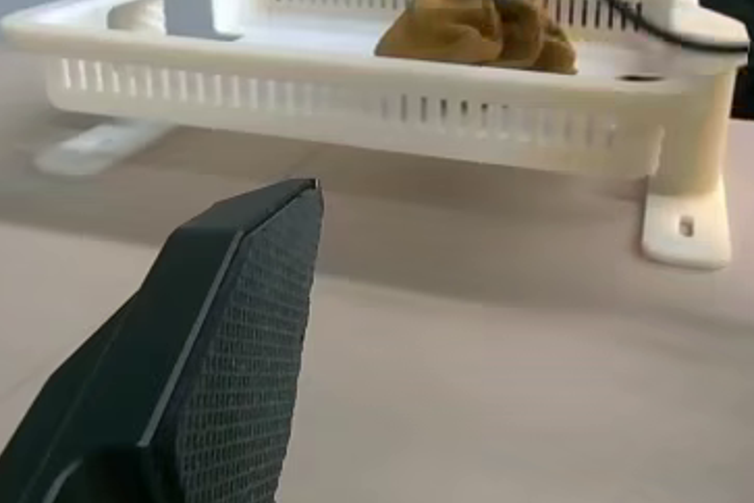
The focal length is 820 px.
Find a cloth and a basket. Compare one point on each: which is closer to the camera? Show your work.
Cloth: at (447, 25), depth ≈ 42.2 cm
Basket: at (295, 69), depth ≈ 37.4 cm
Comparison: 37.4 < 42.2
Closer to the camera: basket
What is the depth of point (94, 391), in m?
0.062
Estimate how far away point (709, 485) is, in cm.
25.3
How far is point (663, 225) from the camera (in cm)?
42.0
